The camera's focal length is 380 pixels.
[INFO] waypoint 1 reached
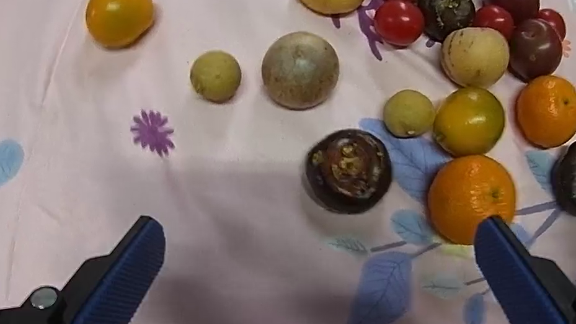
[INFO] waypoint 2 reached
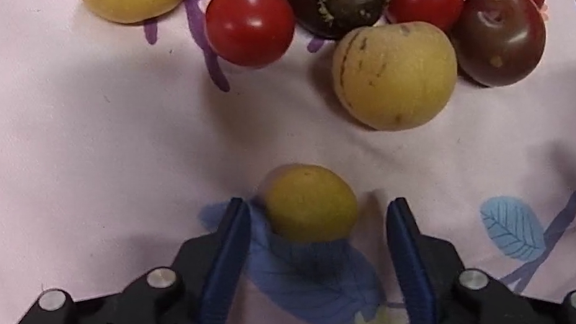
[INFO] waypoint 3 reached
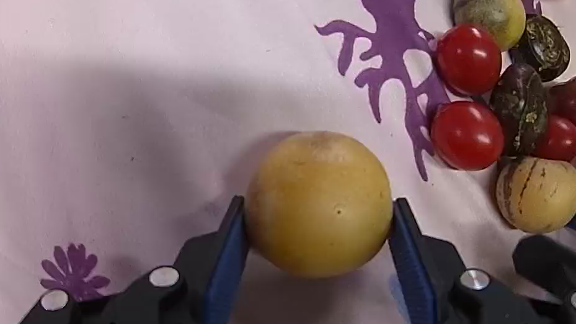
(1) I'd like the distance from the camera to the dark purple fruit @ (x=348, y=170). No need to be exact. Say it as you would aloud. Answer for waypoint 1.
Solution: eighteen centimetres
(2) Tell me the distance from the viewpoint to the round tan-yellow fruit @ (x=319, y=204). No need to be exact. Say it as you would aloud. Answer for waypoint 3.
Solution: ten centimetres
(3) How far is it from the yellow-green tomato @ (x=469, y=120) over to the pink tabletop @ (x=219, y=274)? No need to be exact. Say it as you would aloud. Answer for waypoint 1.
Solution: fifteen centimetres
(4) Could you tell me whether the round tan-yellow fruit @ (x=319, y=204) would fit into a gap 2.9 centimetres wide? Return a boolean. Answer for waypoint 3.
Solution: false
